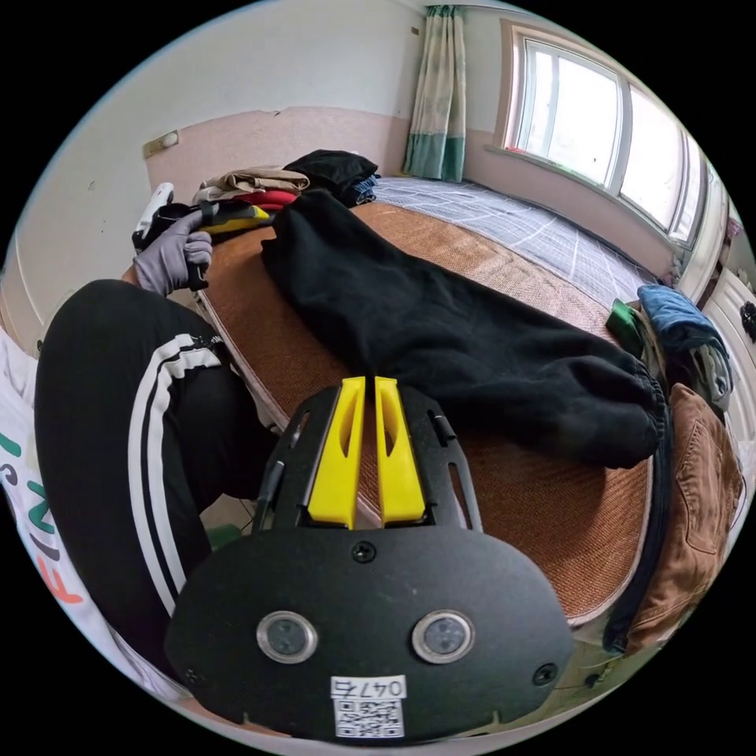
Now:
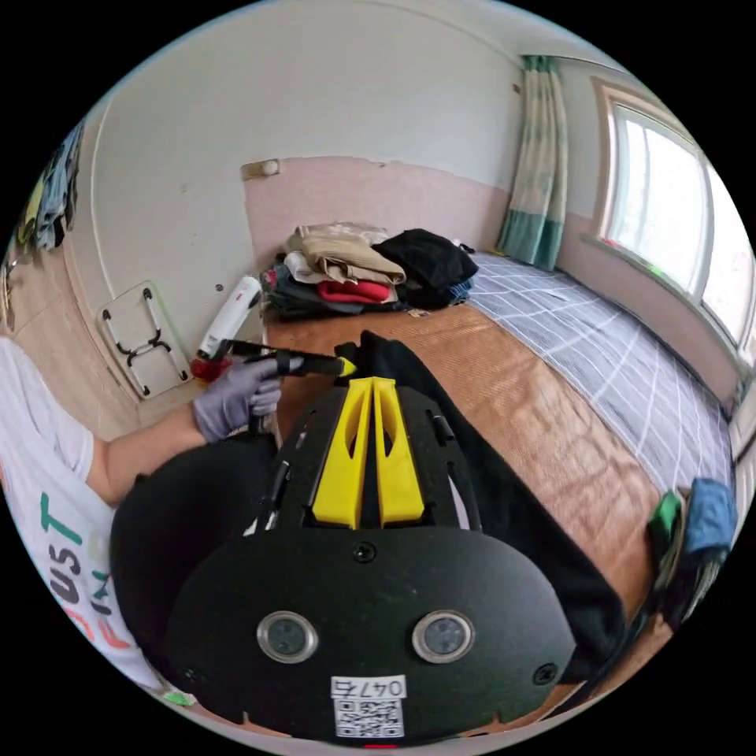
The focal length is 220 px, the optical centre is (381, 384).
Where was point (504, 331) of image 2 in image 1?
[412, 212]
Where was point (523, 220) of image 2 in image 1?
[425, 141]
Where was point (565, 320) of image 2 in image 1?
[474, 207]
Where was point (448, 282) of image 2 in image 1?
[350, 179]
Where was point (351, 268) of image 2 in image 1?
[258, 180]
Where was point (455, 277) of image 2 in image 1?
[356, 175]
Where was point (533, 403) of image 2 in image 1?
[450, 245]
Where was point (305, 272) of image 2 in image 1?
[217, 193]
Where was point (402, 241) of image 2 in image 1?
[303, 161]
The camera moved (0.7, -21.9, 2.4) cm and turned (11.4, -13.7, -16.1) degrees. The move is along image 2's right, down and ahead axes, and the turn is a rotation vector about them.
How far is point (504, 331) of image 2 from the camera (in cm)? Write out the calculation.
Match in image 1: (412, 212)
Lens distortion: too large to triangulate
Depth ≈ 62.8 cm
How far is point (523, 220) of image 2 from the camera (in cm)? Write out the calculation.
Match in image 1: (425, 141)
Lens distortion: too large to triangulate
Depth ≈ 129.8 cm
